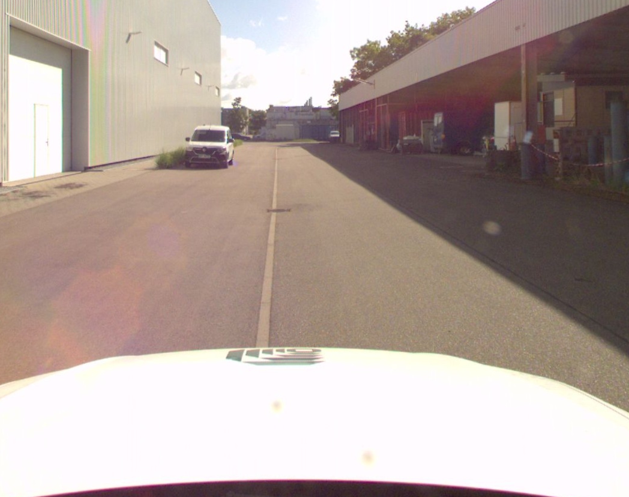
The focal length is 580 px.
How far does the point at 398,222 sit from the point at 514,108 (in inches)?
548

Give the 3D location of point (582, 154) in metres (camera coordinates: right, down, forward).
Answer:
(7.09, -2.54, 16.05)

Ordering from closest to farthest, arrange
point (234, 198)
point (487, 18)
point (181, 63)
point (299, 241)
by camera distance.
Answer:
point (299, 241), point (234, 198), point (487, 18), point (181, 63)

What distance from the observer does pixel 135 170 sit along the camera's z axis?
2181cm

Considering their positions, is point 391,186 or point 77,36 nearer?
point 391,186

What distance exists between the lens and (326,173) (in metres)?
21.1

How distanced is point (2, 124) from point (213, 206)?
6.17 meters

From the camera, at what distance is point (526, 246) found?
7.64 metres

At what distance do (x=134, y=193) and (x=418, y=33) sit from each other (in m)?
63.6

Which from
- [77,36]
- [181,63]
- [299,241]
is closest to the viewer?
[299,241]

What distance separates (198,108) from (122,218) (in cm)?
4081

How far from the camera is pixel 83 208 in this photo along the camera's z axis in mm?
11145

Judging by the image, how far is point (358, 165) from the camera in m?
24.6

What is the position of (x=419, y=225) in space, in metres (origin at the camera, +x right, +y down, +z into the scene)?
(1.60, -0.39, 9.32)

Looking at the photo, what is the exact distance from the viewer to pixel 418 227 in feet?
30.0

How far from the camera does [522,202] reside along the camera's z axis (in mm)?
11657

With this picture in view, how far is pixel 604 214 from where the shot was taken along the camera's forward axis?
9978 millimetres

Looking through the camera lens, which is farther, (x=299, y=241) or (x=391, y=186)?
(x=391, y=186)

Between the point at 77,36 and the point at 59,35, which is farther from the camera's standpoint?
the point at 77,36

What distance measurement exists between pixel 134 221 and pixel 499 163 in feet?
37.6

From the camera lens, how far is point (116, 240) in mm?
8183

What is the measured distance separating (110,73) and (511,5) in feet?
50.4

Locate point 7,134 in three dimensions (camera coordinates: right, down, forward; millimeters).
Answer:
(-7886, -2807, 14052)
